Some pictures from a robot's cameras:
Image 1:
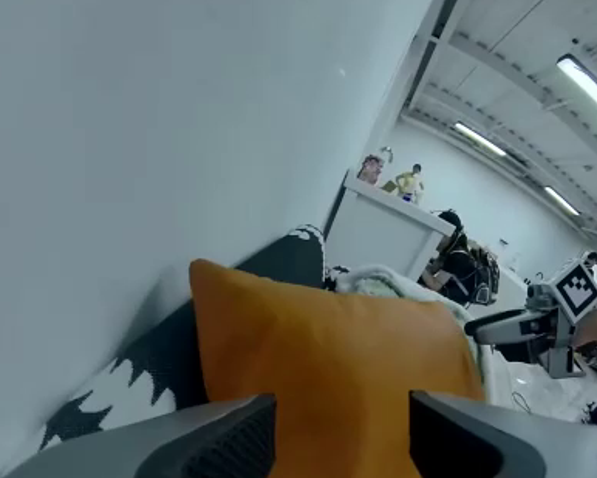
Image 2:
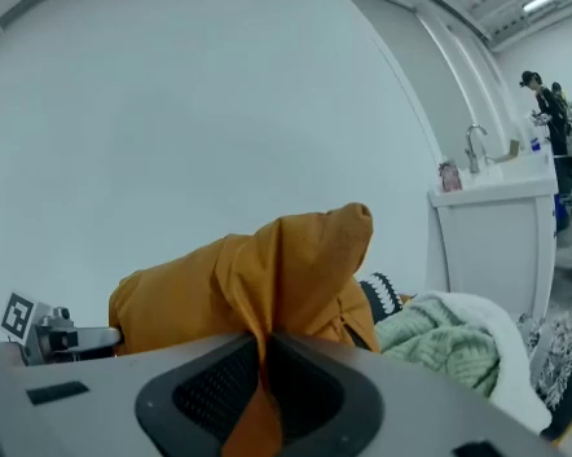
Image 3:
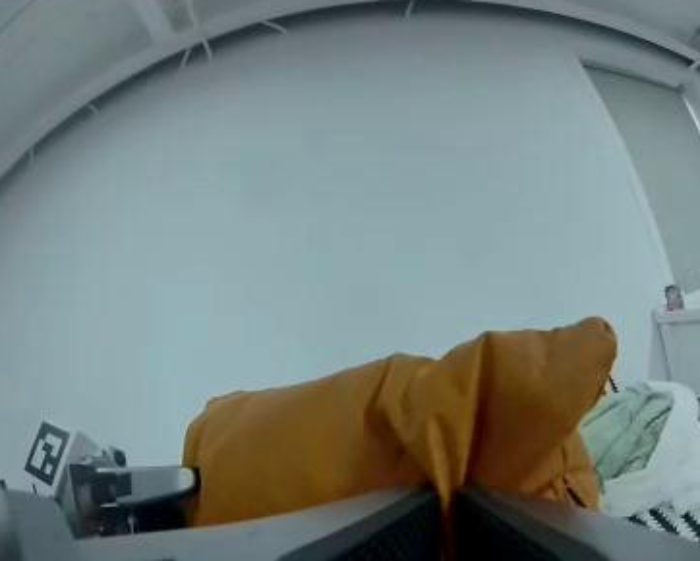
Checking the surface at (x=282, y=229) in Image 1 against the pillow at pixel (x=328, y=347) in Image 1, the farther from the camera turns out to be the surface at (x=282, y=229) in Image 1.
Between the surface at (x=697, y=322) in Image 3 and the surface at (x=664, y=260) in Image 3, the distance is 43.4 cm.
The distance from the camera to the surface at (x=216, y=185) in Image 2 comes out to 50.9 cm.
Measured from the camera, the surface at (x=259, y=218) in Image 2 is 54.4 cm away.
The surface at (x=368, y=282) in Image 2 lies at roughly 60.6 cm from the camera.
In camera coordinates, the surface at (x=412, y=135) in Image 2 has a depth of 76.5 cm.
